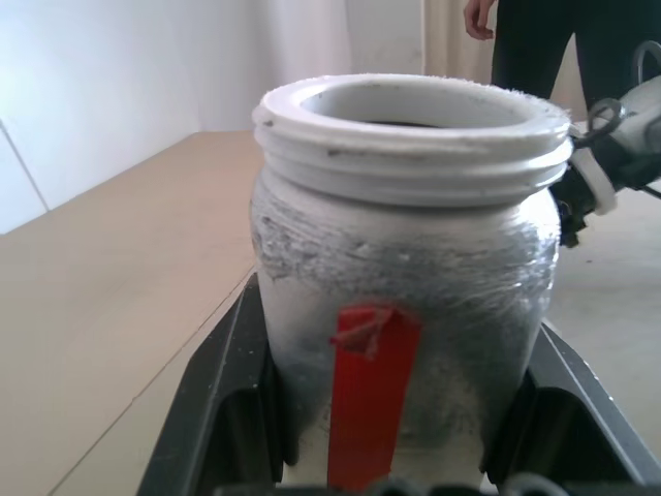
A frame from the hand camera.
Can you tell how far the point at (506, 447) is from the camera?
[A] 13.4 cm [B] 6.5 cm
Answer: [B] 6.5 cm
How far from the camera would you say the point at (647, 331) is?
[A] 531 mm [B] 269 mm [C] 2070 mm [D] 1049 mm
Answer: [B] 269 mm
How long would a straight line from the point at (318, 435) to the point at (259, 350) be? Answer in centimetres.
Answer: 1.6 cm
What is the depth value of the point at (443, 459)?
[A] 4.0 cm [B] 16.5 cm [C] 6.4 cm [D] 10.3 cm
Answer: [C] 6.4 cm
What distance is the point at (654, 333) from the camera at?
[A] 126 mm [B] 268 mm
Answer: [B] 268 mm
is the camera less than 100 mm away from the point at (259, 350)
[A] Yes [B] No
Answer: [A] Yes
